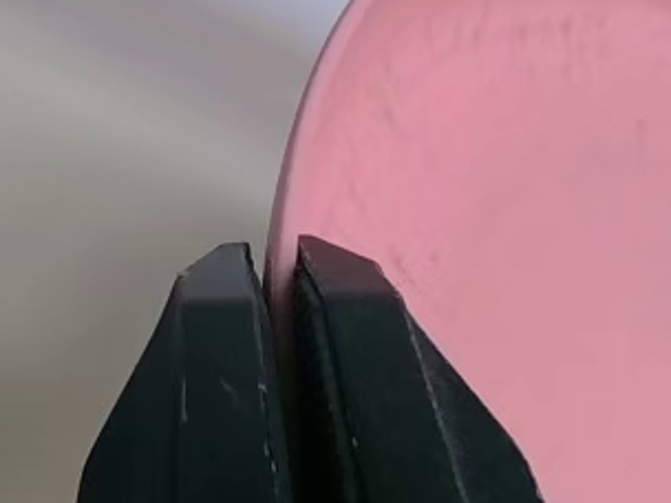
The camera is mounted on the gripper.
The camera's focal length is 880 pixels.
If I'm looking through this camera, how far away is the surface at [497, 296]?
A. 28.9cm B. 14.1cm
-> B
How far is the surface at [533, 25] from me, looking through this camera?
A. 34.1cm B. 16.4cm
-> B
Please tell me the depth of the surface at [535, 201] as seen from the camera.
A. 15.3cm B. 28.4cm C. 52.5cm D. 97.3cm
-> A
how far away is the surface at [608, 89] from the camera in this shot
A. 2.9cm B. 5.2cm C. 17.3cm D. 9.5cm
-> C
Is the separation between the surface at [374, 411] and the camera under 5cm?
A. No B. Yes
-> A
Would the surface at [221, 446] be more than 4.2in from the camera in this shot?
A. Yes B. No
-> B
